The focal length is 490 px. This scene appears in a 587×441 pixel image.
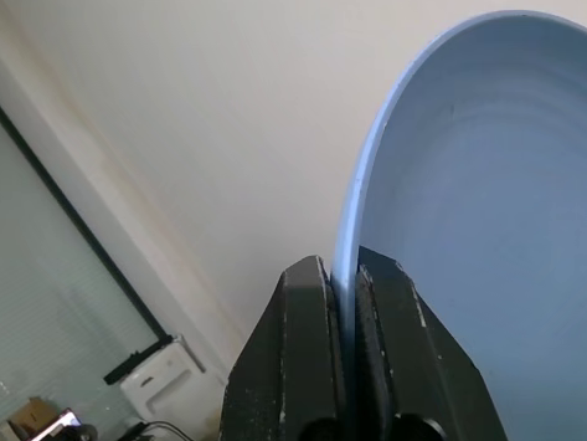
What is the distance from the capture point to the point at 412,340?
0.068 meters

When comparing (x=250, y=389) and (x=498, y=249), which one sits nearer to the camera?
(x=250, y=389)

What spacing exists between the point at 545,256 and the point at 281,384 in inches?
4.63

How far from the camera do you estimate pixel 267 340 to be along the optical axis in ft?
0.231

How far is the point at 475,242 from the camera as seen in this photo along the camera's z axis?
13.9 centimetres

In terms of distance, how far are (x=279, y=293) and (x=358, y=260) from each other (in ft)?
0.049

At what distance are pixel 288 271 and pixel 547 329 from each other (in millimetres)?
102

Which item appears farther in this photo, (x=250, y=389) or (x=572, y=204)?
(x=572, y=204)

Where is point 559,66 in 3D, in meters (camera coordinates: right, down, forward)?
(0.083, -0.048, 0.154)

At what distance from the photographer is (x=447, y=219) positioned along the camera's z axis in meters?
0.135

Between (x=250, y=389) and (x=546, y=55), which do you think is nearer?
(x=250, y=389)

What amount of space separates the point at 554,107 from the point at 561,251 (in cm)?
4.7

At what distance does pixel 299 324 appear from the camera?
0.070 m

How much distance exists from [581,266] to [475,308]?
0.048 metres

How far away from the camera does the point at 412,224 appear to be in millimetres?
127

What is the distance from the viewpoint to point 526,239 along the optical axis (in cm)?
14.8

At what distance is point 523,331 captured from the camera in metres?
0.141

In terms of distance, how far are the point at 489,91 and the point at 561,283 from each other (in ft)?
0.208

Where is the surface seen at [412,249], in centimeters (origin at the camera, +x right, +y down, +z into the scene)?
(3.1, 0.7, 12.6)

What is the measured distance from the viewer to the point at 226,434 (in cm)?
5.9

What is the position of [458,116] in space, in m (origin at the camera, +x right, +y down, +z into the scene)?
(0.045, -0.029, 0.137)
